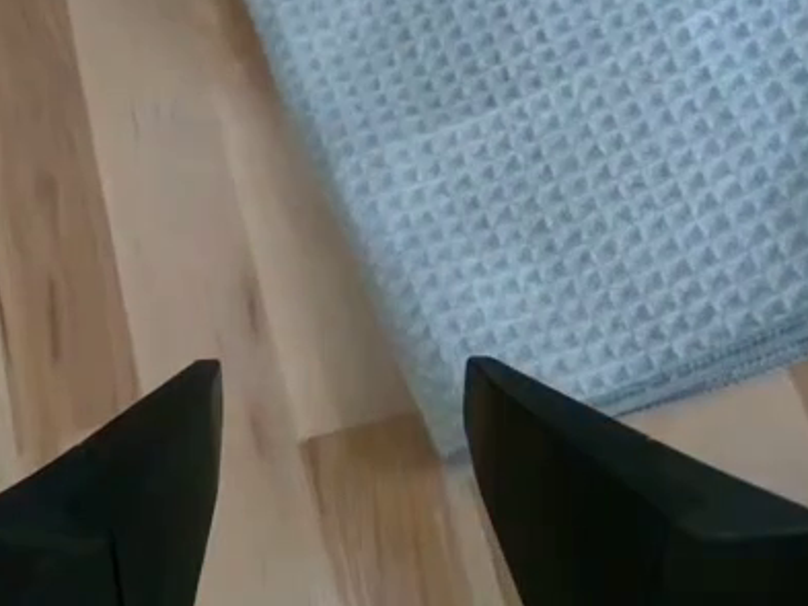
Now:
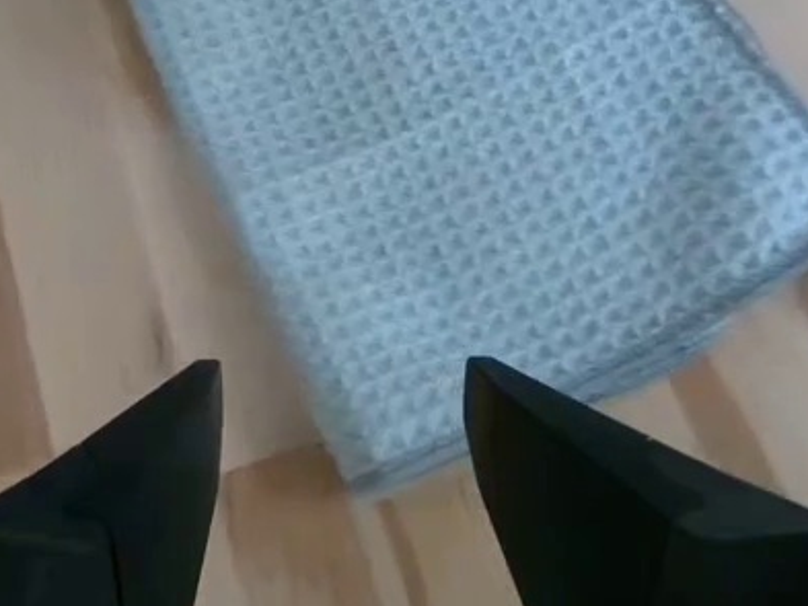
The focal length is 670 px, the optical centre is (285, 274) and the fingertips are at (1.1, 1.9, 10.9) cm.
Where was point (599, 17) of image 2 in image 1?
out of view
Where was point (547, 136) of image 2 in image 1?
[667, 109]
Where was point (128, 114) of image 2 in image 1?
[227, 77]
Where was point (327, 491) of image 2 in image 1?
[420, 463]
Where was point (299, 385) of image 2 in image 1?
[396, 355]
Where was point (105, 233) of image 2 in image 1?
[202, 195]
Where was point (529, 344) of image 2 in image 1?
[637, 325]
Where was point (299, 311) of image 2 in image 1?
[398, 280]
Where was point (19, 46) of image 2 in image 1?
[121, 7]
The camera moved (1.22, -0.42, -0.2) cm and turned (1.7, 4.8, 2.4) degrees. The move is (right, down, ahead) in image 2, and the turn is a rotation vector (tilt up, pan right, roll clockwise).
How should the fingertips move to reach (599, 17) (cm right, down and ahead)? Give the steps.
In image 1: out of view, so can't triangulate
Depth by eye ≈ 21.3 cm
Right of the camera ≈ 10.1 cm
Down from the camera ≈ -8.3 cm
Offset = (right, down, depth) − fingertips = (10.1, -8.3, 21.3) − (1.1, 1.9, 10.9) = (9.0, -10.2, 10.4) cm
Between the fingers? no
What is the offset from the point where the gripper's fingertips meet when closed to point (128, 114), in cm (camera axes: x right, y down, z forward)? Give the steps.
In image 1: (227, 77)
Lens distortion: small
Corrected for the turn = (227, 77) rotated by (-1.7, -4.8, -2.4) degrees = (163, 100)
Parallax in x = 163 − 128 = 35 px
Pixels from centre = 163 − 285 = -122 px
Depth = (focal length × move right − pixels from centre × move ahead) ÷ parallax = (670 × 1.22 − (-122) × (-0.2)) ÷ 35 = (817.4 − 24.4) ÷ 35 = 793 ÷ 35 = 22.7 cm
Right of the camera = (x − centre x) × depth ÷ focal length = (128 − 285) × 22.7 ÷ 670 = -5.3 cm
Down from the camera = (y − centre y) × depth ÷ focal length = (114 − 274) × 22.7 ÷ 670 = -5.4 cm
Offset = (right, down, depth) − fingertips = (-5.3, -5.4, 22.7) − (1.1, 1.9, 10.9) = (-6.4, -7.3, 11.8) cm
Between the fingers? no
